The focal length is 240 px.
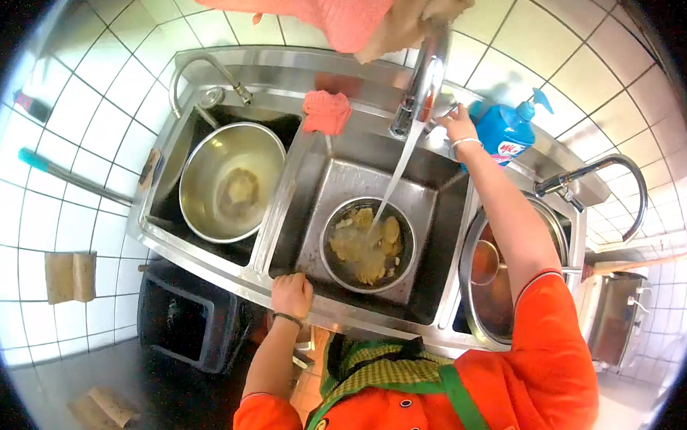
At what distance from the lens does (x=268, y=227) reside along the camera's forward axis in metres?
0.526

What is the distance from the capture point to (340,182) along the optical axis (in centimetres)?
79.3

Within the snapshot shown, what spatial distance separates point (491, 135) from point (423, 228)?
39.7 cm

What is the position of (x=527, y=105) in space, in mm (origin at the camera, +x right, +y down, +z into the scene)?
(339, -210, 308)

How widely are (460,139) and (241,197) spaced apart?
693 millimetres

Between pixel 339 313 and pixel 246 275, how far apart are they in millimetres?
234

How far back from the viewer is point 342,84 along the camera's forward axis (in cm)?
52.9

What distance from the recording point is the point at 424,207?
756 millimetres

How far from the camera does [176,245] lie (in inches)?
20.15

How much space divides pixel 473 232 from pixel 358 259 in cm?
34.0

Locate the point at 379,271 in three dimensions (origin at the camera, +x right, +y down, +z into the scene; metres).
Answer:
(0.106, 0.164, 0.681)

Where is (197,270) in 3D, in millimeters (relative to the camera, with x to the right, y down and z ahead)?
(-371, 135, 511)

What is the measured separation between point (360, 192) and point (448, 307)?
17.93 inches

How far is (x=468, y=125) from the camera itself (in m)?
0.359

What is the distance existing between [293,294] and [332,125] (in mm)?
411

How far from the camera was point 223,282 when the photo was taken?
0.516 meters

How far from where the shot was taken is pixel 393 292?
720 millimetres

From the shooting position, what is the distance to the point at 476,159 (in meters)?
0.322
